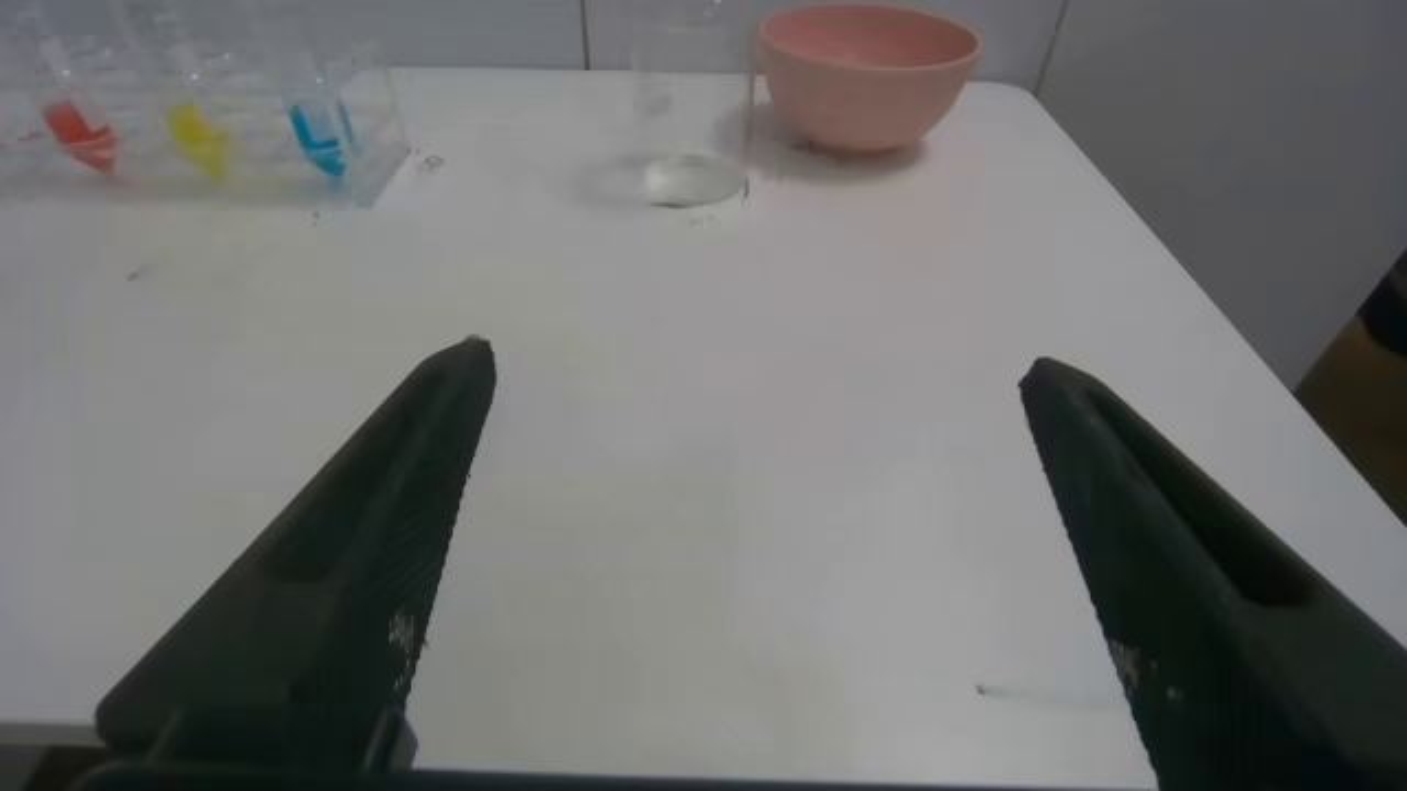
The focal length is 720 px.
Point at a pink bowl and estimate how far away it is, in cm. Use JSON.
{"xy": [862, 47], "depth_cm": 54.1}
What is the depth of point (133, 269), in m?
0.39
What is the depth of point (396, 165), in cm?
48.0
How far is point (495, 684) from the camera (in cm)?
22.4
